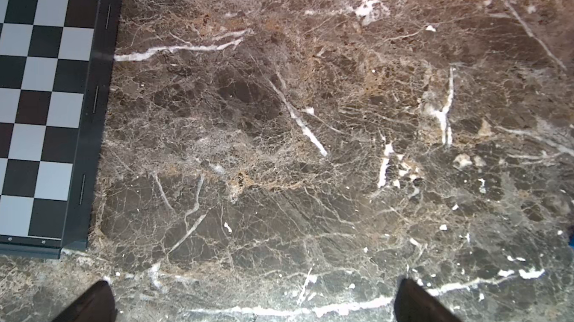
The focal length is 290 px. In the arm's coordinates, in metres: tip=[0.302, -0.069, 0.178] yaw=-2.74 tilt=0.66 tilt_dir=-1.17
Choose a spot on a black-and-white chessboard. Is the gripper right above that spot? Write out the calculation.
Black-and-white chessboard: at (12, 156)
Spot straight below the gripper: (252, 229)
Error right in the picture: about -0.195 m
Error up in the picture: about 0.059 m
Picture right, in the arm's axes = (cos(yaw), sin(yaw)) = (cos(-2.74), sin(-2.74)) = (-0.920, -0.391)
Picture up, in the arm's axes = (-sin(yaw), cos(yaw)) = (0.391, -0.920)
Move = error right * picture right + error up * picture up = -0.195 * (-0.920, -0.391) + 0.059 * (0.391, -0.920) = (0.202, 0.022) m
Goal = tip + move = (0.302, -0.069) + (0.202, 0.022) = (0.504, -0.047) m
Distance to move = sqrt(0.202^2 + 0.022^2) = 0.203 m
Lined up (within 0.02 m)? 0.203 >= 0.02, so no
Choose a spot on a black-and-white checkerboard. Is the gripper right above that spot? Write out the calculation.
Black-and-white checkerboard: at (3, 181)
Spot straight below the gripper: (252, 229)
Error right in the picture: about -0.199 m
Error up in the picture: about 0.040 m
Picture right, in the arm's axes = (cos(yaw), sin(yaw)) = (cos(-2.74), sin(-2.74)) = (-0.920, -0.391)
Picture up, in the arm's axes = (-sin(yaw), cos(yaw)) = (0.391, -0.920)
Move = error right * picture right + error up * picture up = -0.199 * (-0.920, -0.391) + 0.040 * (0.391, -0.920) = (0.199, 0.041) m
Goal = tip + move = (0.302, -0.069) + (0.199, 0.041) = (0.501, -0.028) m
Distance to move = sqrt(0.199^2 + 0.041^2) = 0.203 m
Lined up (within 0.02 m)? 0.203 >= 0.02, so no
